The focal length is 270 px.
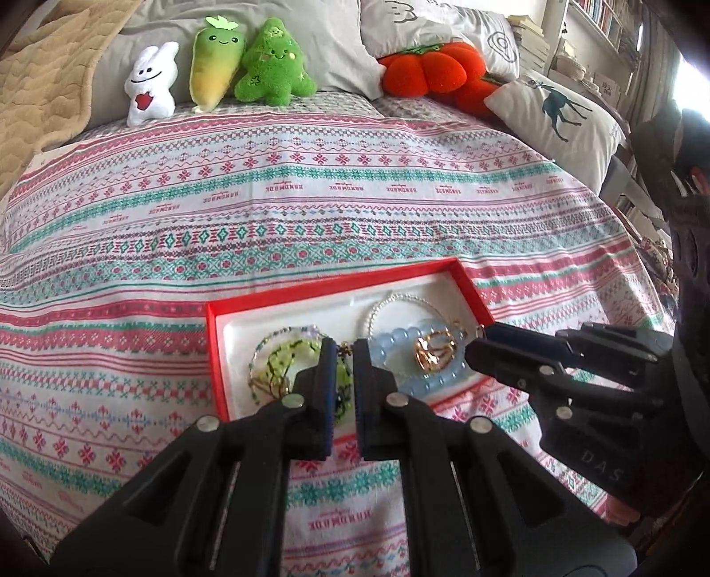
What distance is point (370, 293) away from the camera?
18.5 centimetres

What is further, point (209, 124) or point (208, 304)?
point (209, 124)

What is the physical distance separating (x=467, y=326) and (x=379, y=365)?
0.074 m

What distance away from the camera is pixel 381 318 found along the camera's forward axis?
0.180m

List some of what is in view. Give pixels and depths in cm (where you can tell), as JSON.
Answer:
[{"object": "pale blue bead bracelet", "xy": [436, 384]}, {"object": "patterned red-teal-white bedspread", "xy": [311, 187], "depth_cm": 28.9}, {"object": "green glassy bead bracelet", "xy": [266, 364]}]

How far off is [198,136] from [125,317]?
0.257 metres

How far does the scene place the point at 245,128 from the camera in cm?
30.9

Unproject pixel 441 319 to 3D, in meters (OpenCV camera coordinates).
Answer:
(0.070, 0.028, 0.185)

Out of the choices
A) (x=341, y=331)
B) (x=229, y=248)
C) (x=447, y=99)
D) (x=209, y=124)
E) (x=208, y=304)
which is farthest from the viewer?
(x=447, y=99)

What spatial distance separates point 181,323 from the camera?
186mm

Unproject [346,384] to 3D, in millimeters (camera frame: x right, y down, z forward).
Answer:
(2, 60, 149)

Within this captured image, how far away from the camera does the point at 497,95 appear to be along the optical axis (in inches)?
20.79

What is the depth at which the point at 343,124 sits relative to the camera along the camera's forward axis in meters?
0.351

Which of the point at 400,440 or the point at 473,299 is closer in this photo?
the point at 400,440

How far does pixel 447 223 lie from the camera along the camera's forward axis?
0.307 meters

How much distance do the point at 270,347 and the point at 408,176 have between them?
0.916 feet

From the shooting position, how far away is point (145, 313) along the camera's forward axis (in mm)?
174

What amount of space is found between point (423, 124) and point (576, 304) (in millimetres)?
359
